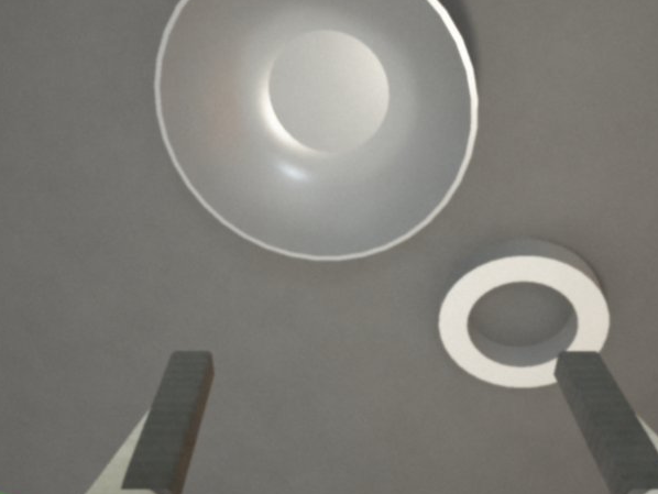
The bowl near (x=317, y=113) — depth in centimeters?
39.2 cm
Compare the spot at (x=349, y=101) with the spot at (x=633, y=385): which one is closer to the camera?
The spot at (x=349, y=101)
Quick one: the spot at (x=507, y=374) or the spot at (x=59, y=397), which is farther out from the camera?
The spot at (x=59, y=397)
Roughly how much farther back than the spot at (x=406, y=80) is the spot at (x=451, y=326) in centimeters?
6.4 cm
